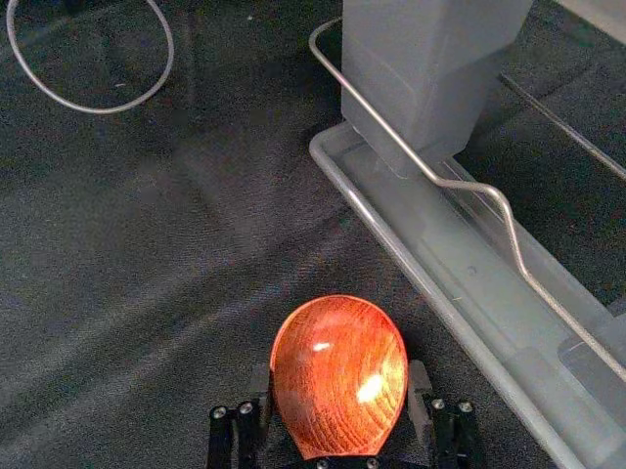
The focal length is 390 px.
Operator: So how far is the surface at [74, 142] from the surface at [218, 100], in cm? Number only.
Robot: 10.1
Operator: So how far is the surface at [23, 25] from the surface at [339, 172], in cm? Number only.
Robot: 29.8
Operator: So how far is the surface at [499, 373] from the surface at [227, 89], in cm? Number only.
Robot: 25.0
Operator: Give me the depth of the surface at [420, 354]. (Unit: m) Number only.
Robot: 0.193
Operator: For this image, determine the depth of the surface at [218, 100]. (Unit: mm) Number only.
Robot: 277
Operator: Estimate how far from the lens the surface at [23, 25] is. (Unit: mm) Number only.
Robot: 313
